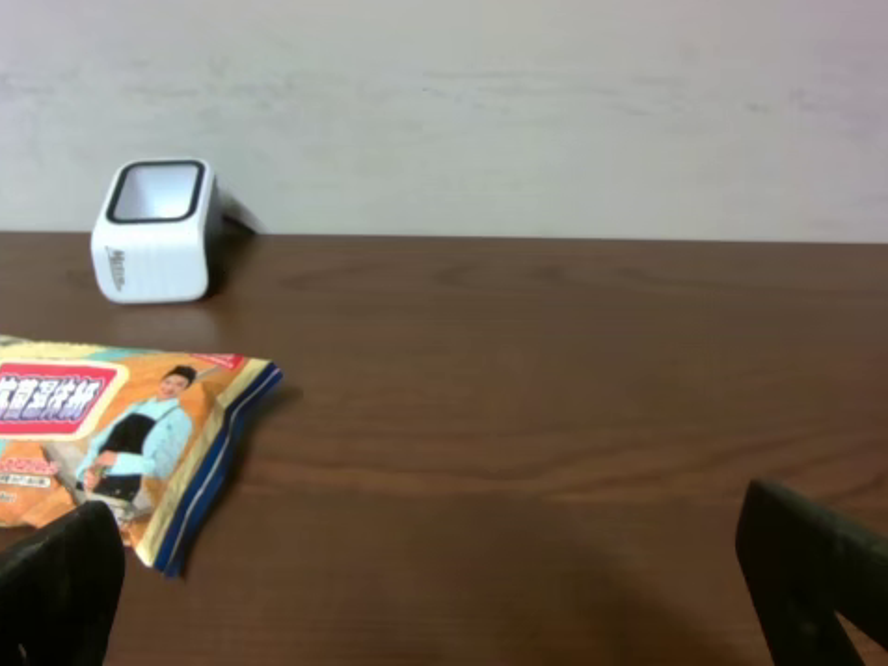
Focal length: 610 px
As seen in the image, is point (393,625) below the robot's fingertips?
Yes.
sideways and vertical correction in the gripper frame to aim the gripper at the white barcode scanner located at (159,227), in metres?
You'd move 0.204 metres to the left and 0.052 metres down.
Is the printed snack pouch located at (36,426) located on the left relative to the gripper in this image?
Yes
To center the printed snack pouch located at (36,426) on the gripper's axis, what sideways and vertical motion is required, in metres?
In the gripper's frame, pointing the fingers straight at the printed snack pouch located at (36,426) calls for a shift of 0.198 metres to the left and 0.103 metres down.
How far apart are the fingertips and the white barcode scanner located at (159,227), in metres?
approx 0.440 metres
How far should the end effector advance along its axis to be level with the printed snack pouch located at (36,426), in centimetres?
It's 18.7 centimetres.
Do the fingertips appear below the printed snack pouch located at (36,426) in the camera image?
Yes.
